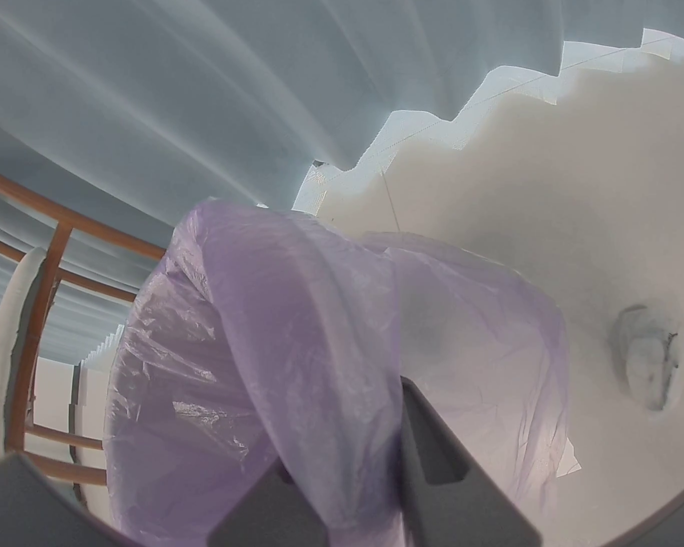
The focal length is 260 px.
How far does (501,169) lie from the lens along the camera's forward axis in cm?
30.5

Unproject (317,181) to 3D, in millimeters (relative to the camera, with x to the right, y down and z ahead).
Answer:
(-56, -197, 540)

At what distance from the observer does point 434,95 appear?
340 millimetres

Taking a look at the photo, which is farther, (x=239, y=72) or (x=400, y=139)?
(x=400, y=139)

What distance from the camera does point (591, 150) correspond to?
0.23 metres

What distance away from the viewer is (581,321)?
0.21m

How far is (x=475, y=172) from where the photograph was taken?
329mm

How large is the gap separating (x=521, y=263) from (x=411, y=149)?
27.3cm

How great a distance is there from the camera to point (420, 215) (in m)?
0.36

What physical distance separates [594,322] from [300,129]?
0.48 metres

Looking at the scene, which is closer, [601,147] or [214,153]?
[601,147]

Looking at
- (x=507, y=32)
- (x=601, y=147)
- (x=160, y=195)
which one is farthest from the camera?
(x=160, y=195)

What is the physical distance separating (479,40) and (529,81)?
12.1 cm

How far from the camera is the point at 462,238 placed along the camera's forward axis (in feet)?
1.04

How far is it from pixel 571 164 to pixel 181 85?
56.8 cm

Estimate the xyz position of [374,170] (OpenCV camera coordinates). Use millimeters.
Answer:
(56, -188, 450)

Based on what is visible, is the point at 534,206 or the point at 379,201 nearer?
the point at 534,206

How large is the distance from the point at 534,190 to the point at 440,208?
0.13 metres

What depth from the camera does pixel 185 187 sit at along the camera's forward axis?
0.49m

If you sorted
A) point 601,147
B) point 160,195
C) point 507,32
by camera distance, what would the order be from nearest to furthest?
point 601,147, point 507,32, point 160,195

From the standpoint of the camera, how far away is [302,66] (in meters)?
0.29

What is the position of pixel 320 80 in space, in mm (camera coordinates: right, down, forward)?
(-38, -276, 319)

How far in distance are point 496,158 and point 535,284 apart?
19.3 cm
